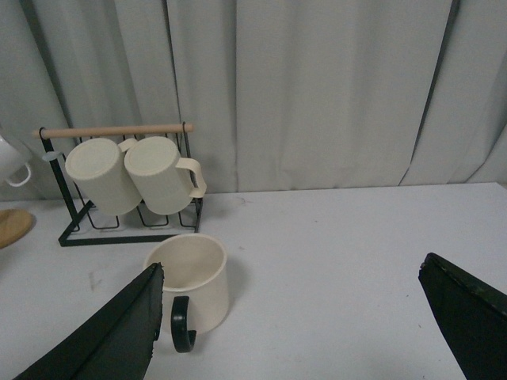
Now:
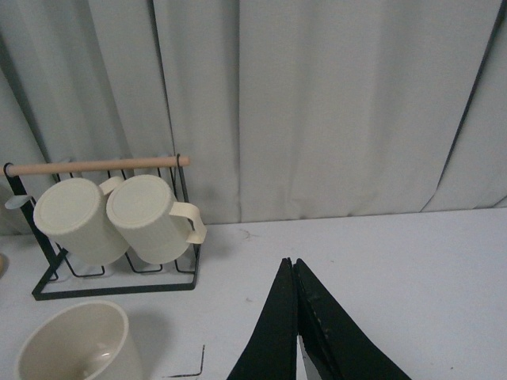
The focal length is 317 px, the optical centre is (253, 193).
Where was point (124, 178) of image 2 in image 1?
[138, 140]
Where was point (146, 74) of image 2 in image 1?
[159, 54]
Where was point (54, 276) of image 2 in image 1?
[76, 228]
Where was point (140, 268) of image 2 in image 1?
[149, 223]
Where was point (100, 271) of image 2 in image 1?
[115, 225]
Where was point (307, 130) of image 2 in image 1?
[294, 106]
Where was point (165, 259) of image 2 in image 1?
[170, 210]
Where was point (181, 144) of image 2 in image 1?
[187, 116]
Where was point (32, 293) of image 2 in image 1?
[59, 240]
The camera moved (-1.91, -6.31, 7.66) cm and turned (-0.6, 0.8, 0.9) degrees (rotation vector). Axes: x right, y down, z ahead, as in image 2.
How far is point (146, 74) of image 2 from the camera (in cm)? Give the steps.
In image 1: (159, 54)
Lens distortion: small
With the camera's turn undone = (159, 54) rotated by (0.6, -0.8, -0.9) degrees = (151, 51)
Parallax in y = 51 - 74 = -23 px
Pixels from centre = 51 - 193 = -142 px
Depth = (focal length * move down - pixels from centre * move ahead) / parallax = (317 * (-6.31) - (-142) * 7.66) / (-23) = (-2000.27 - (-1087.72)) / (-23) = -912.55 / (-23) = 39.7 cm
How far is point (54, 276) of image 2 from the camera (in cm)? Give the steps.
In image 1: (76, 228)
Lens distortion: small
With the camera's turn undone = (76, 228) rotated by (0.6, -0.8, -0.9) degrees = (71, 228)
Parallax in y = 228 - 276 = -48 px
Pixels from centre = 228 - 193 = 35 px
Depth = (focal length * move down - pixels from centre * move ahead) / parallax = (317 * (-6.31) - 35 * 7.66) / (-48) = (-2000.27 - 268.1) / (-48) = -2268.37 / (-48) = 47.3 cm
